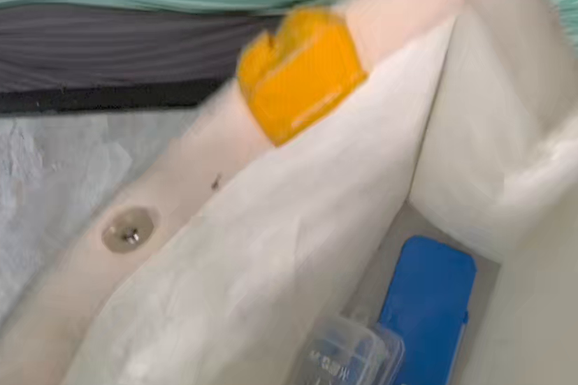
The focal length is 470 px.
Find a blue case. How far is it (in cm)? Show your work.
Position in the image: (423, 314)
Edges: (382, 308), (462, 332)
Apparent size = √((462 - 382)² + (332 - 308)²) = 84 px
True size ≈ 5.1 cm
Distance from the camera = focal length · true size / apparent size = 470 · 5.1 / 84 = 28.5 cm
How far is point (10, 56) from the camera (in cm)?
39.5
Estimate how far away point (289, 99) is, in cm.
14.1
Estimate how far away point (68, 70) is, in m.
0.407
